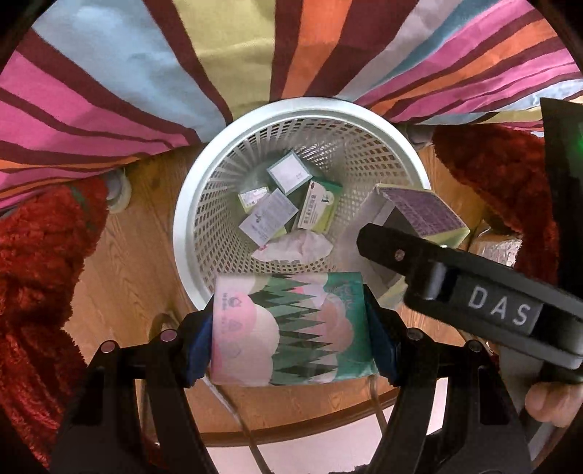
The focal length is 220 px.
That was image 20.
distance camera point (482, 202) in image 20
Approx. 49.7 centimeters

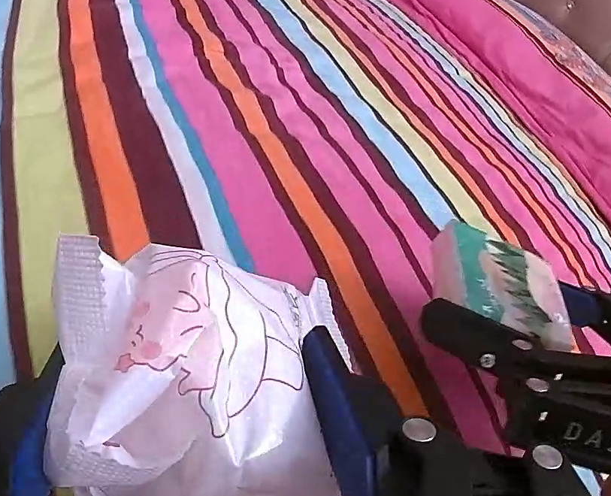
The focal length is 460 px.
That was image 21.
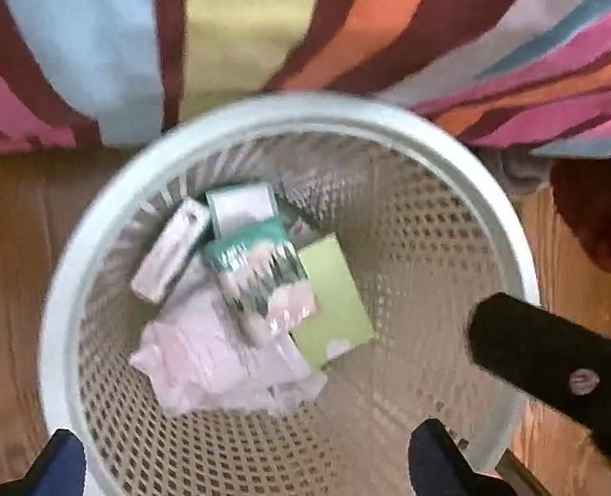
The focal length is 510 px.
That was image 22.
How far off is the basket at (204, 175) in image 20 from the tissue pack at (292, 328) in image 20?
Approx. 12.4 centimeters

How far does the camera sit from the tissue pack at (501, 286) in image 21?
Approx. 18.4 centimeters

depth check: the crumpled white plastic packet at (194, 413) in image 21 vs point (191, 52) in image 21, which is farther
Point (191, 52) in image 21

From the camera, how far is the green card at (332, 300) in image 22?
Approx. 35.3 centimeters

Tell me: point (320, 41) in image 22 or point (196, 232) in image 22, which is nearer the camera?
Point (320, 41) in image 22

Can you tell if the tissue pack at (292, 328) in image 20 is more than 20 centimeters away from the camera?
Nope

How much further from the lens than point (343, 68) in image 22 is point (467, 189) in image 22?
Approx. 7.6 centimeters

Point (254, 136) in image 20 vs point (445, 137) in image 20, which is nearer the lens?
Point (254, 136) in image 20

